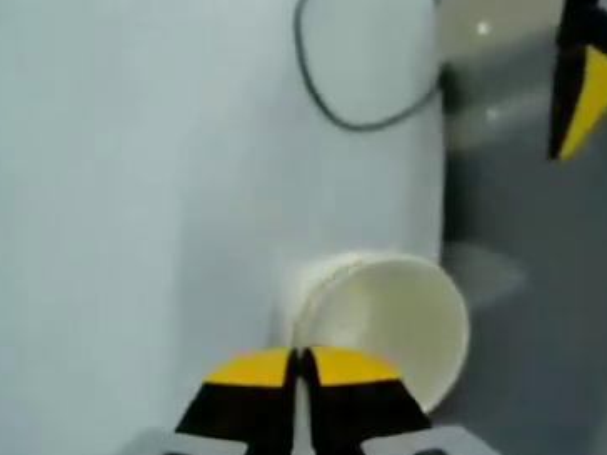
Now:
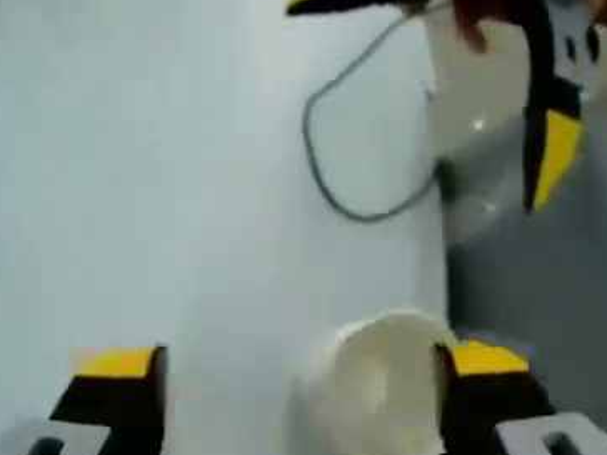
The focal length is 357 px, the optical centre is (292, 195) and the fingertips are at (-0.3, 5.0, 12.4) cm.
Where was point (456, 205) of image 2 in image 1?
[459, 116]
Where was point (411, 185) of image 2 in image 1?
[411, 94]
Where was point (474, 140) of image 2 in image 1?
[483, 50]
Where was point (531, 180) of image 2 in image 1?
[559, 127]
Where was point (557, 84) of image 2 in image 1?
[601, 18]
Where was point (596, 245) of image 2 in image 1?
out of view
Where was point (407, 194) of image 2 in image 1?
[407, 103]
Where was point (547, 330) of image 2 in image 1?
[540, 259]
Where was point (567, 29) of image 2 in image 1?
out of view
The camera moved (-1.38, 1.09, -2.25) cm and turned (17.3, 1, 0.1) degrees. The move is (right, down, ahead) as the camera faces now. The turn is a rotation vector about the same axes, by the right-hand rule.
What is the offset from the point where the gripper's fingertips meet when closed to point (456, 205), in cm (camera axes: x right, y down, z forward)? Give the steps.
Same point in image 1: (459, 116)
Lens distortion: too large to triangulate
Estimated depth ≈ 31.2 cm
Right of the camera ≈ 15.5 cm
Down from the camera ≈ 1.0 cm
Offset = (right, down, depth) − fingertips = (15.5, 1.0, 31.2) − (-0.3, 5.0, 12.4) = (15.8, -4.0, 18.8) cm
Is that point where the fingertips would close? no
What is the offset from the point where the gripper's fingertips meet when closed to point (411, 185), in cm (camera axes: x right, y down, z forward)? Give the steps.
Same point in image 1: (411, 94)
Lens distortion: too large to triangulate
Estimated depth ≈ 31.4 cm
Right of the camera ≈ 10.9 cm
Down from the camera ≈ -0.9 cm
Offset = (right, down, depth) − fingertips = (10.9, -0.9, 31.4) − (-0.3, 5.0, 12.4) = (11.2, -5.9, 19.0) cm
Is that point where the fingertips would close? no
